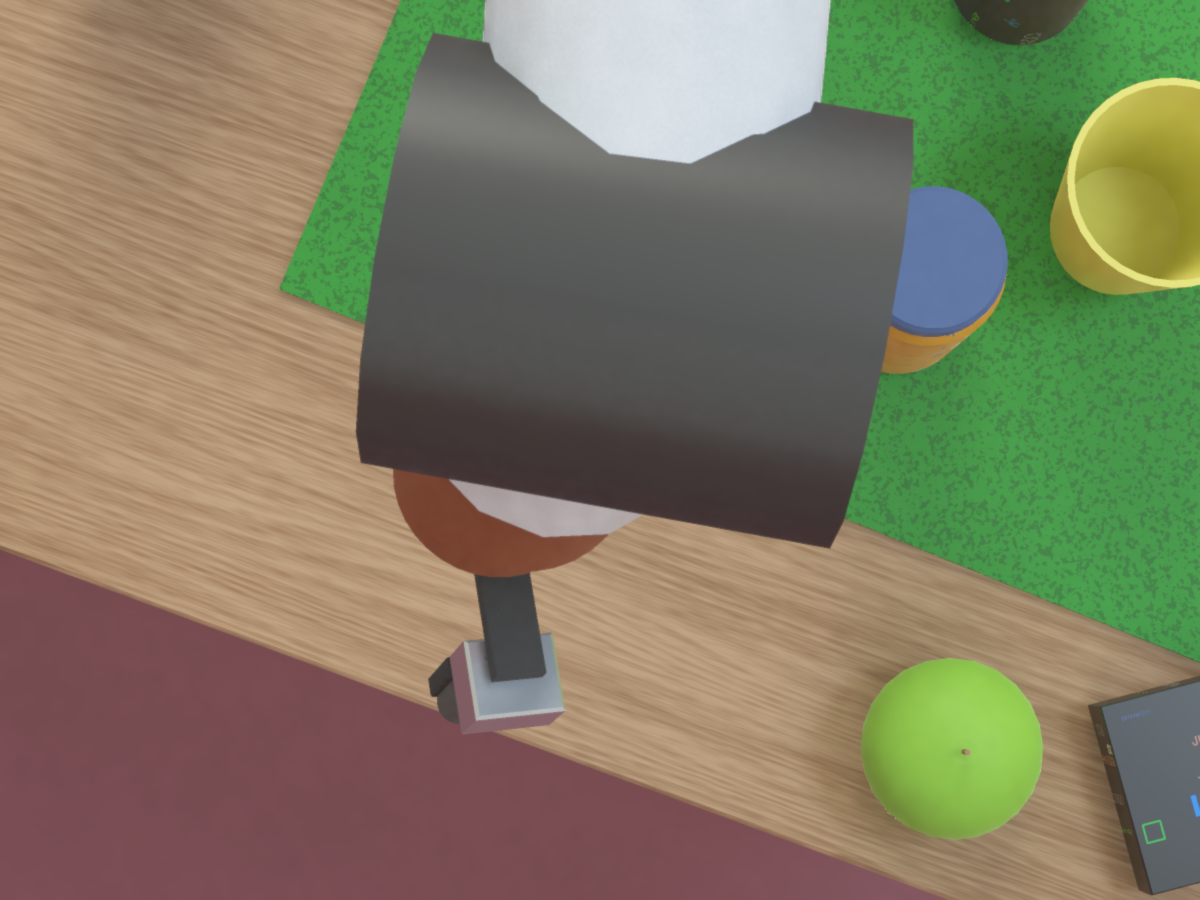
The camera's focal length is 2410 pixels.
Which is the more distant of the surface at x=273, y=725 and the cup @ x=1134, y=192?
surface at x=273, y=725

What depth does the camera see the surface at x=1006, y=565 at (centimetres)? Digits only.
112.7

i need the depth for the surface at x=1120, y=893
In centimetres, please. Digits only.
111.7

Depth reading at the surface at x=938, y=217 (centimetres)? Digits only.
101.0

